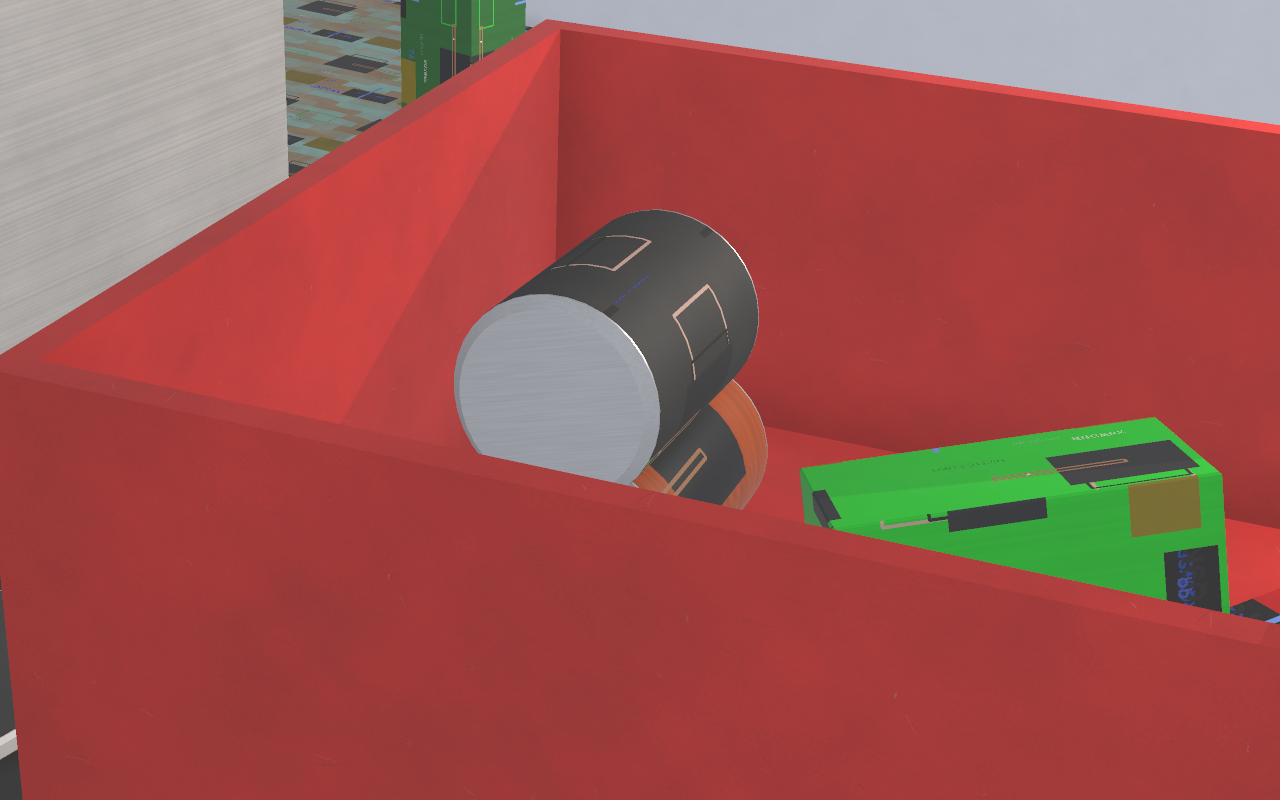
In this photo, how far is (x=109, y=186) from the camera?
1.259 m

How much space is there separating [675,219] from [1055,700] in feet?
1.016

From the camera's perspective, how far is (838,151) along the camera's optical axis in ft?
3.034

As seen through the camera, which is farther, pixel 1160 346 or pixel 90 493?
pixel 1160 346

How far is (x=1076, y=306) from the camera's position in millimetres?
913

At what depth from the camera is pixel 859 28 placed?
452.6 cm

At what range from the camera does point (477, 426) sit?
746mm

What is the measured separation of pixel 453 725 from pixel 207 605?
3.11 inches

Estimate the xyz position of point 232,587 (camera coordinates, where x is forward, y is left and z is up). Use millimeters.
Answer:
(621, 114, -52)

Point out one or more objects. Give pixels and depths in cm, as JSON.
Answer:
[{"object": "can", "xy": [609, 349], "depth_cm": 71.7}]

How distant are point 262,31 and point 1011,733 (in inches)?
35.92

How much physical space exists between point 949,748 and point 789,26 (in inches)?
163.04

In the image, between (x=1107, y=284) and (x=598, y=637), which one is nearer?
(x=598, y=637)

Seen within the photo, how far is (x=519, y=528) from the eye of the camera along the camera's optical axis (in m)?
0.577

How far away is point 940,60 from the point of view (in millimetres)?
4466

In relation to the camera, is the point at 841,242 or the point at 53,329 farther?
the point at 841,242

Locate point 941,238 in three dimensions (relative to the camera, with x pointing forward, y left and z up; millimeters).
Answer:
(923, -125, 67)

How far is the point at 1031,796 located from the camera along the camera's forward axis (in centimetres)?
55.2
